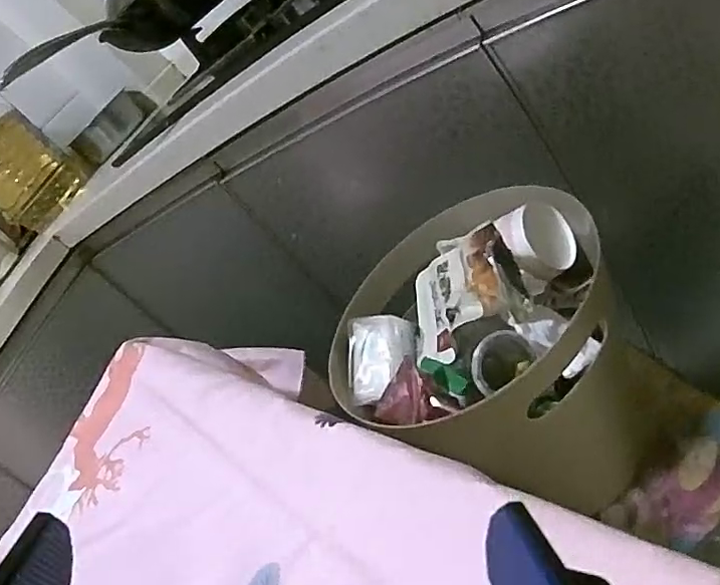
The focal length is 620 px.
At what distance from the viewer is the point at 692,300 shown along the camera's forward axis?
1.942 feet

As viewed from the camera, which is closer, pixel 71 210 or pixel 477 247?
pixel 477 247

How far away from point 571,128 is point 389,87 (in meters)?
0.17

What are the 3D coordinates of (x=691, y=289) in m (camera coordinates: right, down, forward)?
(0.350, -0.011, 0.582)

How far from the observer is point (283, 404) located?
0.38 m

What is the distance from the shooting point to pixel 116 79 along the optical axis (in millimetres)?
1225

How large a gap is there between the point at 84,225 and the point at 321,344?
40.9 cm

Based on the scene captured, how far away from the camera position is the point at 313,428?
0.34 meters

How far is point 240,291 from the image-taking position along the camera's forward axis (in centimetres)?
89.1

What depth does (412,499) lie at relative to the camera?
276 millimetres

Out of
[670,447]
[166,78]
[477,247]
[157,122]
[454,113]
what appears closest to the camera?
[477,247]

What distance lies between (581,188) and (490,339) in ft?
0.89

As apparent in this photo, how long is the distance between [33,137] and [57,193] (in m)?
0.13

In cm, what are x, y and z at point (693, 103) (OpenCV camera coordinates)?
(28.2, -16.2, 44.6)

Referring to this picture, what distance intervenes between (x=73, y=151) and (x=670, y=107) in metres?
1.13

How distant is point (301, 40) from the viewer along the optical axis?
54.5cm

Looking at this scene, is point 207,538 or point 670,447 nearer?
point 207,538

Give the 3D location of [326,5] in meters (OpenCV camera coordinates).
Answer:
(-0.026, -0.292, 0.578)

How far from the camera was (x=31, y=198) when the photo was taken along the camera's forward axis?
43.10 inches

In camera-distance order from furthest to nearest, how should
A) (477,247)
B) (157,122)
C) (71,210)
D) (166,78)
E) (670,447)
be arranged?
(166,78), (71,210), (157,122), (670,447), (477,247)

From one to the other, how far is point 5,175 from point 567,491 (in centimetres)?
112.5

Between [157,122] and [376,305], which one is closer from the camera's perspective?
[376,305]

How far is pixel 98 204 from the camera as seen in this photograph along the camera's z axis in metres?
0.82
